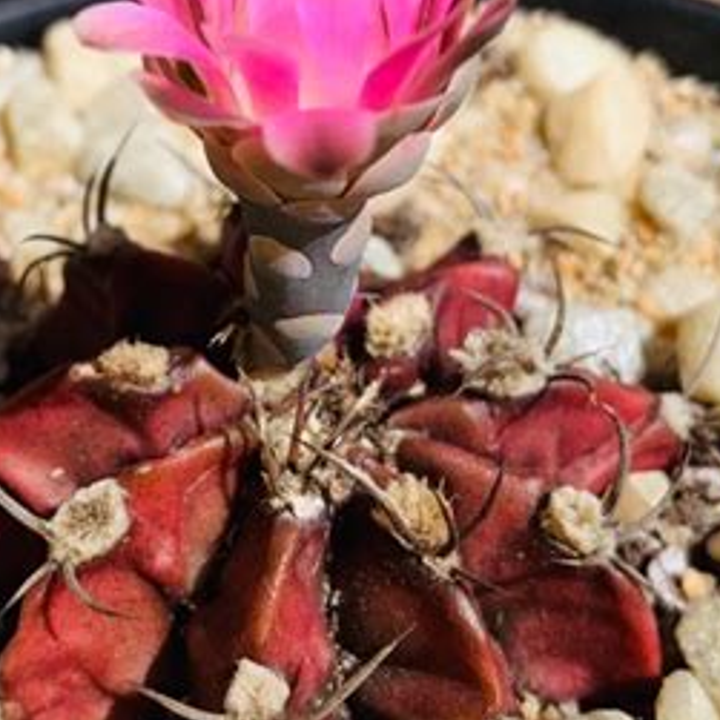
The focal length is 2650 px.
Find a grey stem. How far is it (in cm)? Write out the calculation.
Location: (299, 276)
Edges: (271, 368), (322, 205)
Apparent size = √((322 − 271)² + (368 − 205)²) = 171 px
Physical size ≈ 1.5 cm
Depth = focal length × physical size ÷ apparent size = 2650 × 1.5 ÷ 171 = 23.2 cm
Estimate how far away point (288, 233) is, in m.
0.226
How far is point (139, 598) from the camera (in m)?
0.247
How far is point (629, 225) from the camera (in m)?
0.320
